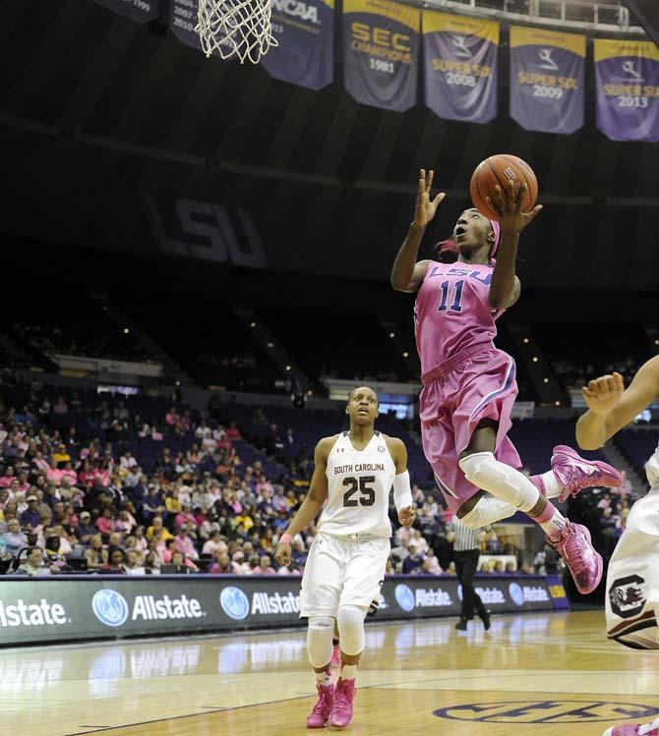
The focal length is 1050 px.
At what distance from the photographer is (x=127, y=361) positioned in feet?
102

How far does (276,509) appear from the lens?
874 inches

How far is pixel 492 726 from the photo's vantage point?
6586mm

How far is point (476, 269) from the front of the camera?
20.1ft

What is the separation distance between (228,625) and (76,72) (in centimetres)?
1425

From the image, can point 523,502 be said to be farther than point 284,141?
No

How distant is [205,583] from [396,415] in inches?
851

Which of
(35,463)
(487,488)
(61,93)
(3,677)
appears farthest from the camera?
(61,93)

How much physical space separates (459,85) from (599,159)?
7767 mm

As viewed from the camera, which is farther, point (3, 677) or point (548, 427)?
point (548, 427)

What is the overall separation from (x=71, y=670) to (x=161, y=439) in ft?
47.4

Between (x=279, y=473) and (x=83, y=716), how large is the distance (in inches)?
754

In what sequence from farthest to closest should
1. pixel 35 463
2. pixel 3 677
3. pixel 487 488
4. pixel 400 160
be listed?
pixel 400 160, pixel 35 463, pixel 3 677, pixel 487 488

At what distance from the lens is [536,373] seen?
37656 millimetres

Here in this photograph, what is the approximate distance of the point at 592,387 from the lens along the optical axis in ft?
14.1

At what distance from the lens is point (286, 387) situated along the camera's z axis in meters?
34.7

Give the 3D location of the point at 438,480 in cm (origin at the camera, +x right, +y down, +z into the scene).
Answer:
(61, 63, 589)

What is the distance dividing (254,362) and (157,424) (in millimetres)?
9781

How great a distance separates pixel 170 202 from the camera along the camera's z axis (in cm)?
2802

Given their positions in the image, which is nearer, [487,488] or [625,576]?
[625,576]

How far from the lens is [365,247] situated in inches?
1219

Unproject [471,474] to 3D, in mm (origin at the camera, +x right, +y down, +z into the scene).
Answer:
(742, 555, 5473)

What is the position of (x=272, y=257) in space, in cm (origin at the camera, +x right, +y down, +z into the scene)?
(-164, -320, 3041)
